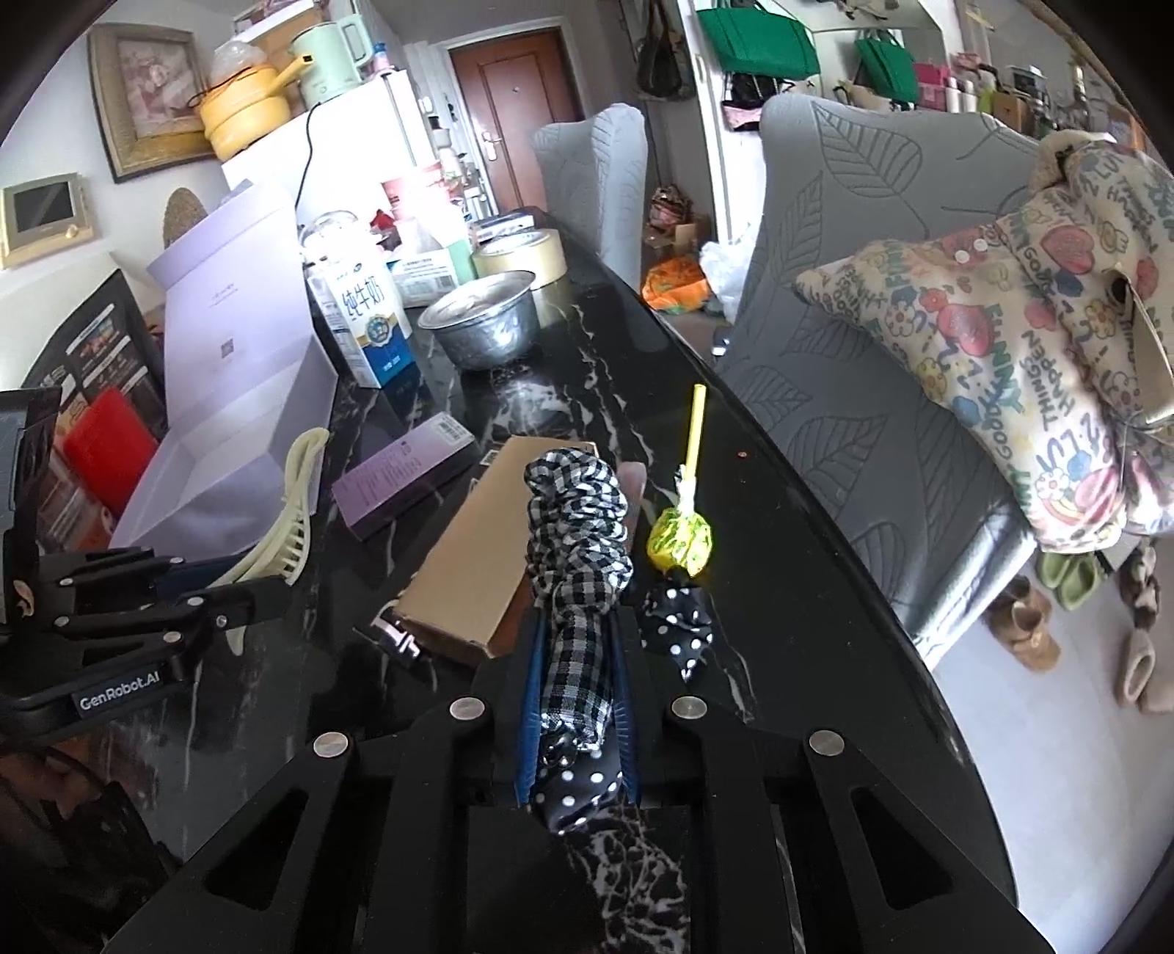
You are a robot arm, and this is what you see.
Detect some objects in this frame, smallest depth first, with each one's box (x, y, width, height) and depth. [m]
1. brown cardboard box: [395, 437, 200, 227]; 0.151 m
2. yellow wrapped lollipop: [646, 384, 66, 192]; 0.167 m
3. cream plastic hair clip: [213, 428, 116, 227]; 0.169 m
4. purple small box: [332, 412, 147, 127]; 0.244 m
5. gray covered chair: [718, 95, 317, 573]; 0.248 m
6. metal bowl: [418, 270, 122, 101]; 0.296 m
7. lavender open box: [112, 185, 225, 375]; 0.369 m
8. tape roll: [473, 229, 94, 59]; 0.433 m
9. gray covered chair: [532, 103, 116, 188]; 0.484 m
10. brown cardboard box: [642, 215, 68, 47]; 1.915 m

